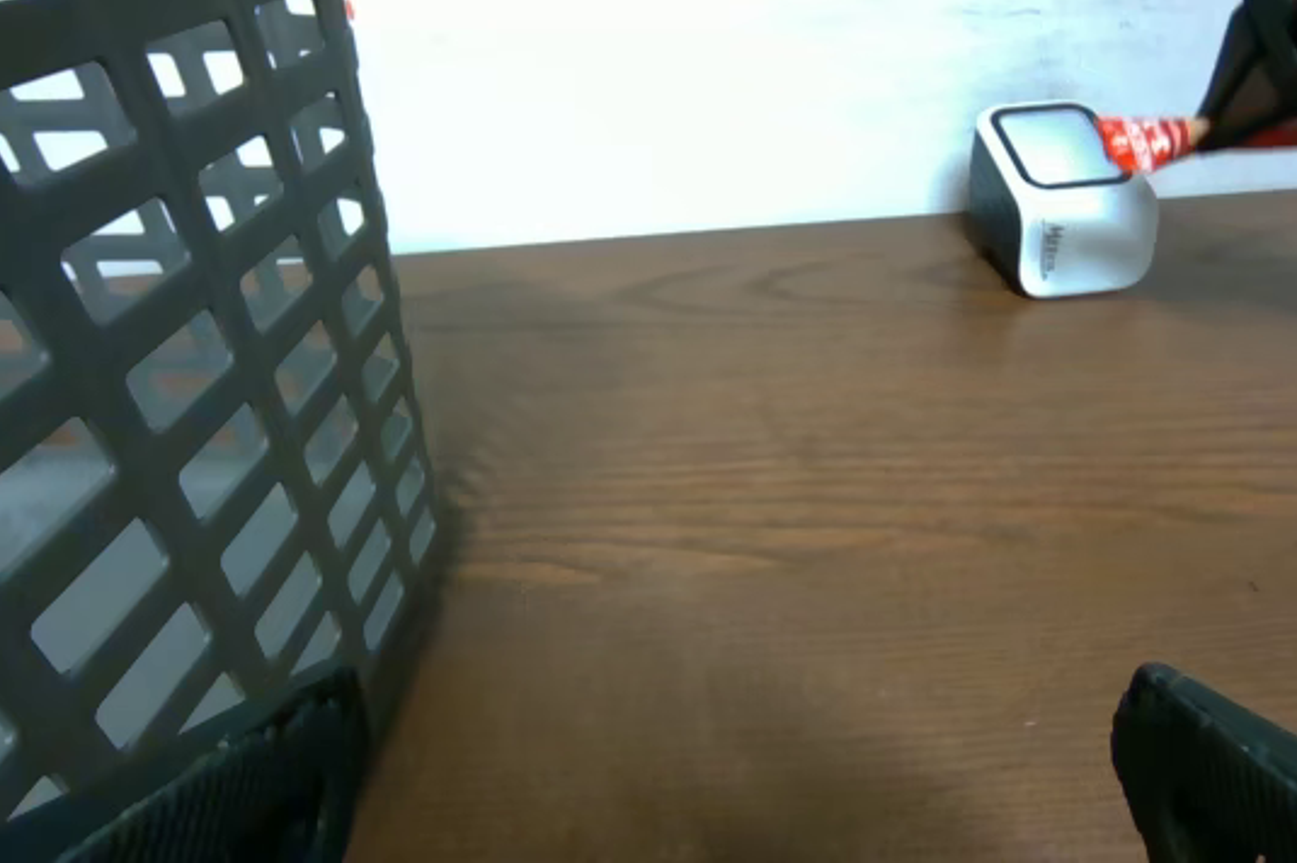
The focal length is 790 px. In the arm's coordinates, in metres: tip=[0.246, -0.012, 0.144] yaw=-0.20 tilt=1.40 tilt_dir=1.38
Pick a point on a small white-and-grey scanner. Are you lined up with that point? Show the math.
Small white-and-grey scanner: at (1060, 209)
Going straight down, the gripper lands: below the picture
Gap right in the picture ≈ 0.186 m
Gap up in the picture ≈ 0.385 m
Picture right, in the arm's axes = (cos(yaw), sin(yaw)) = (cos(-0.20), sin(-0.20)) = (0.980, -0.199)
Picture up, in the arm's axes = (-sin(yaw), cos(yaw)) = (0.199, 0.980)
Move = gap right × picture right + gap up × picture up = 0.186 × (0.980, -0.199) + 0.385 × (0.199, 0.980) = (0.259, 0.340) m
Target = tip + move = (0.246, -0.012) + (0.259, 0.340) = (0.505, 0.328) m
Distance to move = √(0.259² + 0.340²) = 0.427 m
Lined up (within 0.02 m)? 0.427 ≥ 0.02, so no
